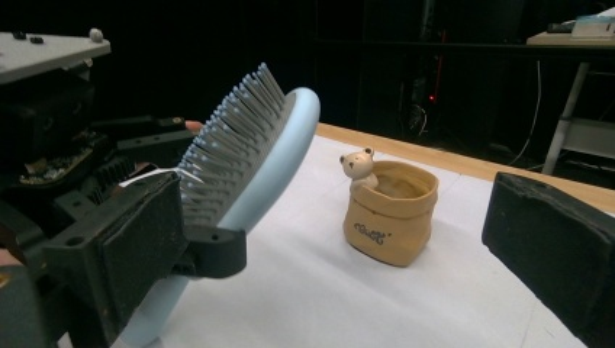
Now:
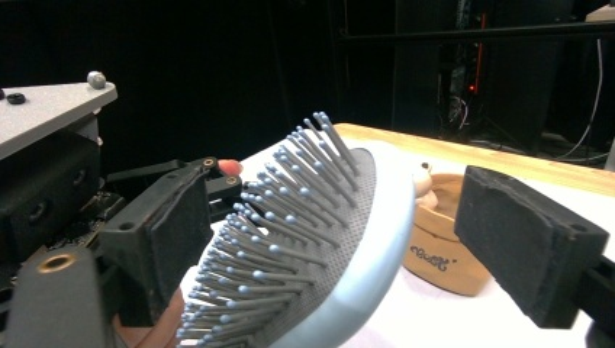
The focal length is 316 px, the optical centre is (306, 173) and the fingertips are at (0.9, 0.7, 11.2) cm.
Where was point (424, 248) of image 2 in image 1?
[365, 224]
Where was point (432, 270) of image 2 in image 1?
[372, 244]
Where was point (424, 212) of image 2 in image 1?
[366, 191]
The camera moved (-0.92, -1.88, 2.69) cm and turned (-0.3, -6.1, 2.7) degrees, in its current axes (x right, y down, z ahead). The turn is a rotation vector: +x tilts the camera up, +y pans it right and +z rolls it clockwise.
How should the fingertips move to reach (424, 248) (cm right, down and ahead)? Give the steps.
In image 1: (365, 224)
Lens distortion: small
Corrected for the turn = (365, 224) rotated by (0.3, 6.1, -2.7) degrees = (403, 220)
Parallax in y = 220 - 248 = -28 px
Pixels from centre = 220 - 173 = 47 px
Depth = (focal length * move down - pixels from centre * move ahead) / parallax = (316 * (-1.88) - 47 * 2.69) / (-28) = (-594.08 - 126.43) / (-28) = -720.51 / (-28) = 25.7 cm
Right of the camera = (x - centre x) * depth / focal length = (424 - 306) * 25.7 / 316 = 9.6 cm
Down from the camera = (y - centre y) * depth / focal length = (248 - 173) * 25.7 / 316 = 6.1 cm
Offset = (right, down, depth) - fingertips = (9.6, 6.1, 25.7) - (0.9, 0.7, 11.2) = (8.7, 5.4, 14.5) cm
Between the fingers? no
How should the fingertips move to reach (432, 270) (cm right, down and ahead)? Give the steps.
In image 1: (372, 244)
Lens distortion: small
Corrected for the turn = (372, 244) rotated by (0.3, 6.1, -2.7) degrees = (411, 240)
Parallax in y = 240 - 270 = -30 px
Pixels from centre = 240 - 173 = 67 px
Depth = (focal length * move down - pixels from centre * move ahead) / parallax = (316 * (-1.88) - 67 * 2.69) / (-30) = (-594.08 - 180.23) / (-30) = -774.31 / (-30) = 25.8 cm
Right of the camera = (x - centre x) * depth / focal length = (432 - 306) * 25.8 / 316 = 10.3 cm
Down from the camera = (y - centre y) * depth / focal length = (270 - 173) * 25.8 / 316 = 7.9 cm
Offset = (right, down, depth) - fingertips = (10.3, 7.9, 25.8) - (0.9, 0.7, 11.2) = (9.4, 7.2, 14.6) cm
Between the fingers? no
